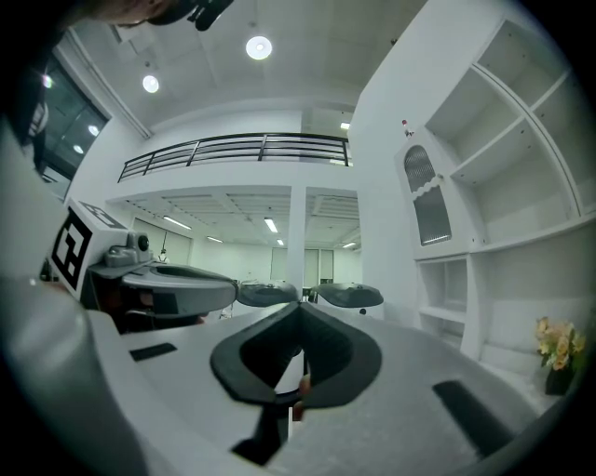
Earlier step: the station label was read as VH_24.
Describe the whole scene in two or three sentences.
A wide fisheye view shows a bright, mostly white indoor space with a high ceiling and an upper level above a lit room. White shelving stands on the right with a bunch of flowers near it, and robotic-looking equipment with a black-and-white square marker is on the left. A dark, rounded gripper part fills the lower middle of the view.
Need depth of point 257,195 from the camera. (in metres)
approximately 2.82 meters
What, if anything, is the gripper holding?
The gripper doesn't appear to be holding anything.
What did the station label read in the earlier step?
The station label read VH_24.
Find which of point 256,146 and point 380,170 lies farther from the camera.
point 256,146
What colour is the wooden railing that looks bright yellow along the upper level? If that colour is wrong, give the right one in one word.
Black
